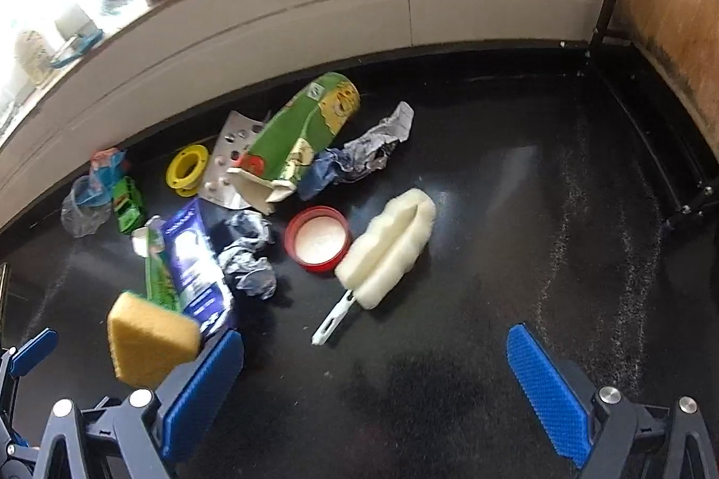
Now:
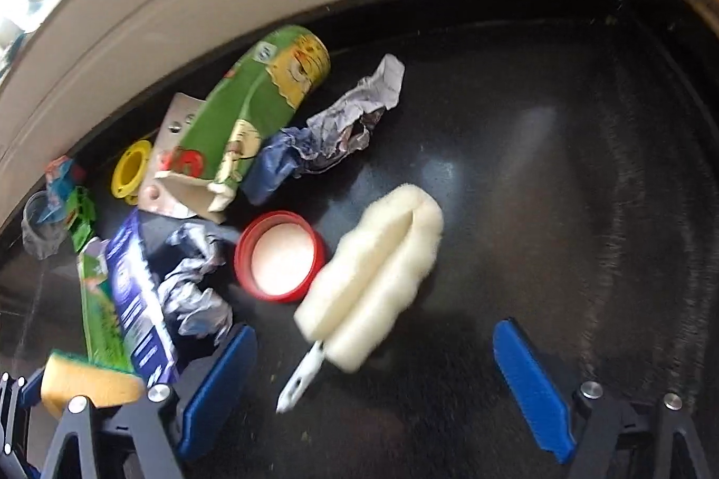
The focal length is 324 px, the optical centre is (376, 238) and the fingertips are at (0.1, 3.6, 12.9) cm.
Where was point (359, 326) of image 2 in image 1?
[379, 276]
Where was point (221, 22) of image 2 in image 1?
[275, 61]
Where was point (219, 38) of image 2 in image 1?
[271, 72]
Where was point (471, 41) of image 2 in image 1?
[466, 92]
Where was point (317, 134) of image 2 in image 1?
[351, 155]
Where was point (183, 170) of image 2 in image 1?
[249, 169]
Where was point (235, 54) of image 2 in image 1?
[283, 88]
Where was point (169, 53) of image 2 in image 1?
[228, 77]
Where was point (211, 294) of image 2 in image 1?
[265, 261]
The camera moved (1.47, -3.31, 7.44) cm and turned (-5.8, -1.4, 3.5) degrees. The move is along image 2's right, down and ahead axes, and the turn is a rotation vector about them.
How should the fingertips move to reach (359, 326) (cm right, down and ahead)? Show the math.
In image 1: (379, 276)
Lens distortion: small
With the camera's turn undone = (379, 276) rotated by (5.8, 1.4, -3.5) degrees = (388, 243)
Shift in y = 243 - 326 = -83 px
Pixels from centre = 243 - 238 = 5 px
Depth = (focal length * move down - pixels from centre * move ahead) / shift = (324 * (-3.31) - 5 * 7.44) / (-83) = (-1072.44 - 37.2) / (-83) = -1109.64 / (-83) = 13.4 cm
Right of the camera = (x - centre x) * depth / focal length = (359 - 376) * 13.4 / 324 = -0.7 cm
Down from the camera = (y - centre y) * depth / focal length = (326 - 238) * 13.4 / 324 = 3.6 cm
From the fingertips = (right, down, depth) - fingertips = (-0.7, 3.6, 13.4) - (0.1, 3.6, 12.9) = (-0.8, 0.0, 0.5) cm
Between the fingers? yes
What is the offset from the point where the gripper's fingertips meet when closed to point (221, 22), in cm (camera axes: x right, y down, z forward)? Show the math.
In image 1: (275, 61)
Lens distortion: too large to triangulate
Estimated depth: about 18.9 cm
Right of the camera: about -12.0 cm
Down from the camera: about -16.7 cm
From the fingertips = (right, down, depth) - fingertips = (-12.0, -16.7, 18.9) - (0.1, 3.6, 12.9) = (-12.1, -20.3, 6.0) cm
Between the fingers? no
